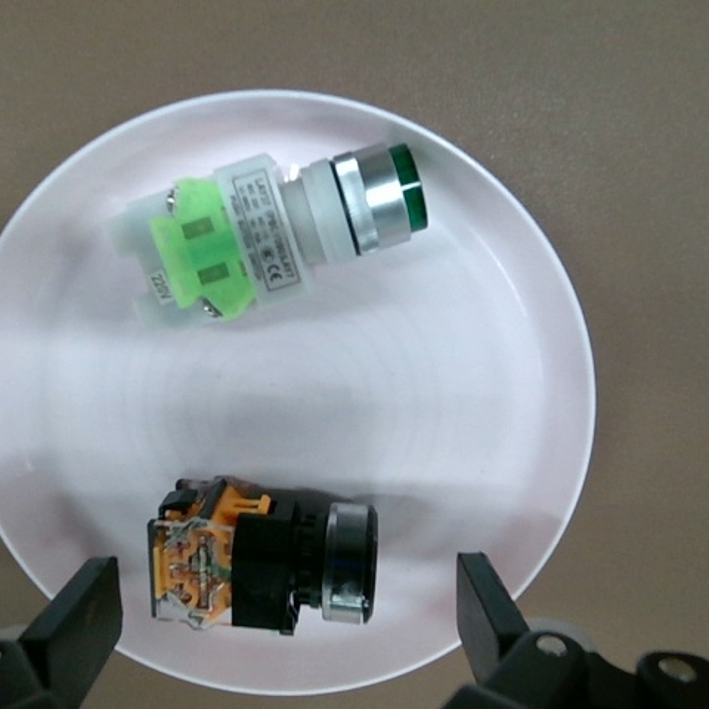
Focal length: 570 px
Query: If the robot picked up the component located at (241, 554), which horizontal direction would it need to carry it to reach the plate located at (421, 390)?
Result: Right.
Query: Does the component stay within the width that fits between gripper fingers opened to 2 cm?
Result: No.
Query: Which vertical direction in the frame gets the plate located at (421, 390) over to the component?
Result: Down.
